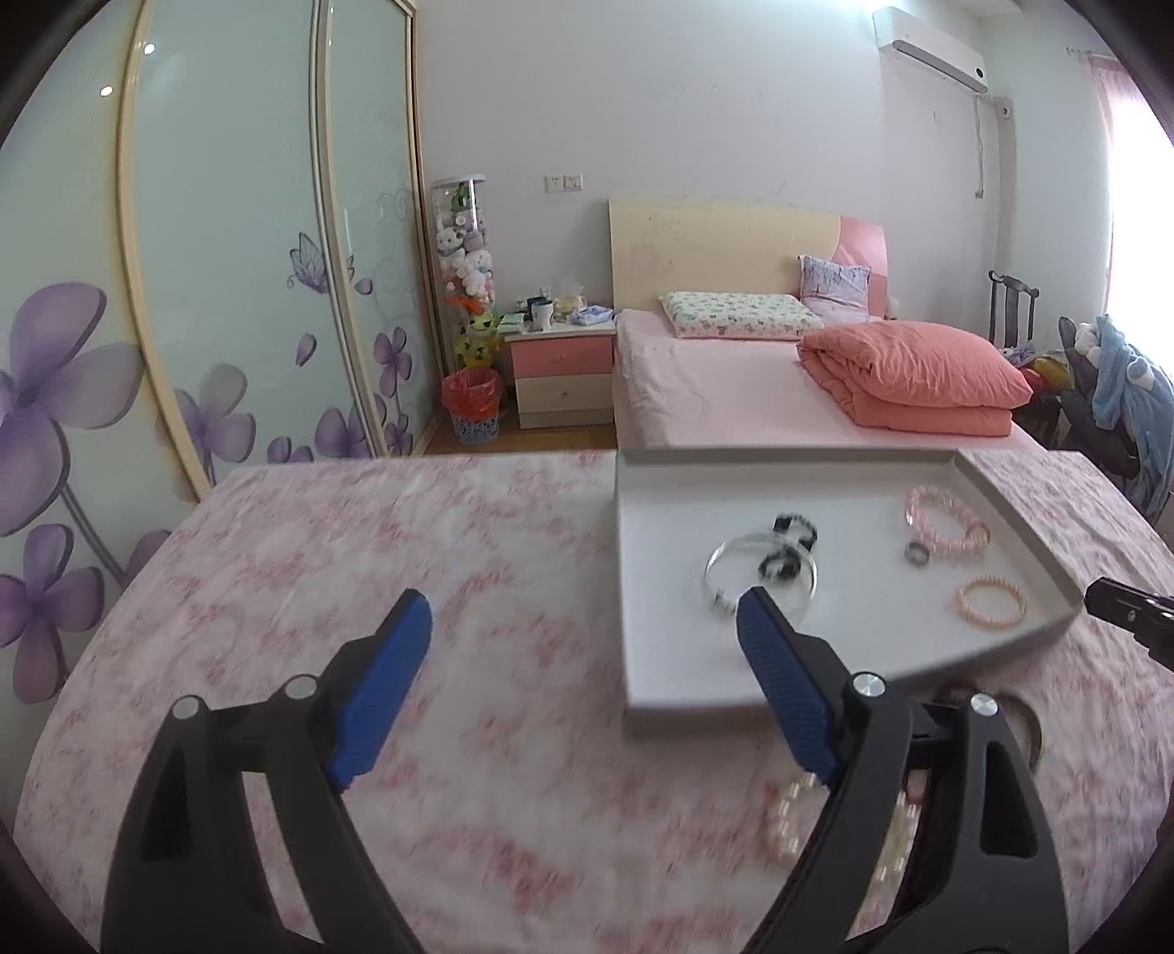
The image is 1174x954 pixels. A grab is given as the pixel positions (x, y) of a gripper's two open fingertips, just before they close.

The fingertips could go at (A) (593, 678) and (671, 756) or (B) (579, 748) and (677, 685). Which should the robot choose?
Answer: B

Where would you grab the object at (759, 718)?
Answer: [[588, 704], [657, 663]]

